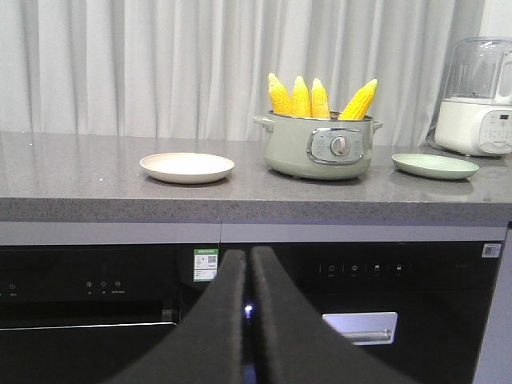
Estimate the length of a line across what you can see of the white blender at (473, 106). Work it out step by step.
Real size ≈ 36.5 cm
Endpoints: (473, 38), (473, 154)
Size in the image = 154 - 38 = 116 px
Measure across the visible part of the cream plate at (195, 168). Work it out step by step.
Real size ≈ 18.0 cm
Endpoints: (143, 168), (232, 168)
Size in the image = 232 - 143 = 89 px
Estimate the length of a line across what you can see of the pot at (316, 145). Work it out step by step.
Real size ≈ 22.2 cm
Endpoints: (265, 144), (370, 147)
Size in the image = √((370 - 265)² + (147 - 144)²) = 105 px
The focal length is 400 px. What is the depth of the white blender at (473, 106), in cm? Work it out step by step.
Depth = focal length × real size / size in the image = 400 × 36.5 / 116 = 125.9 cm
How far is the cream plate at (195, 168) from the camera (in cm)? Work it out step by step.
Depth = focal length × real size / size in the image = 400 × 18.0 / 89 = 80.9 cm
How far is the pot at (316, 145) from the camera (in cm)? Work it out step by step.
Depth = focal length × real size / size in the image = 400 × 22.2 / 105 = 84.6 cm
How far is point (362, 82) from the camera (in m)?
1.31
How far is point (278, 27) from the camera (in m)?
1.24
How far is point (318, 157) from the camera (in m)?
0.79
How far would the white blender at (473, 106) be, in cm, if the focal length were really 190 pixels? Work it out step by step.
Depth = focal length × real size / size in the image = 190 × 36.5 / 116 = 59.8 cm
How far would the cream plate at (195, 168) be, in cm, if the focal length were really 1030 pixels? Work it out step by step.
Depth = focal length × real size / size in the image = 1030 × 18.0 / 89 = 208.3 cm
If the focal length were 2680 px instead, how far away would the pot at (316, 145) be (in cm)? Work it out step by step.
Depth = focal length × real size / size in the image = 2680 × 22.2 / 105 = 566.6 cm
